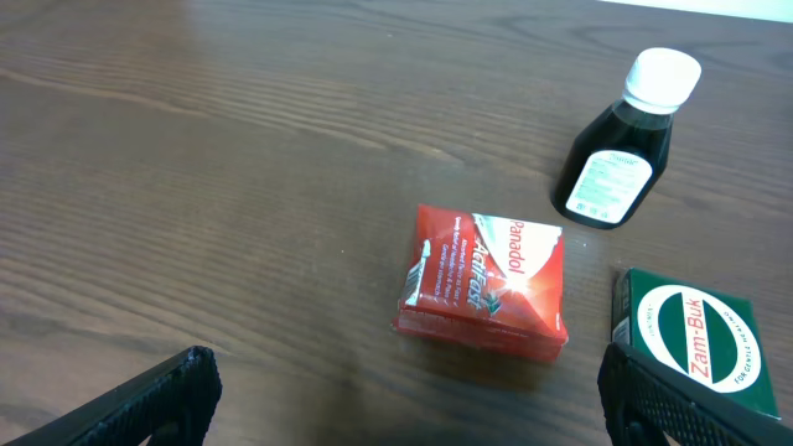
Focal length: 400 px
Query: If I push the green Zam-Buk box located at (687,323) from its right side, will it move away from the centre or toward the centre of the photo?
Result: toward the centre
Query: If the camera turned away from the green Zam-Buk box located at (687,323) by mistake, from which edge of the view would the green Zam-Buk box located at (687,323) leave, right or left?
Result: right
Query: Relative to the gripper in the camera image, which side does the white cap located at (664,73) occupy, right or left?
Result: right
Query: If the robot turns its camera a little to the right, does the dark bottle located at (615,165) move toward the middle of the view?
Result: yes
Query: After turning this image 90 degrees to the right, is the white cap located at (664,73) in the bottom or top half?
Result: bottom
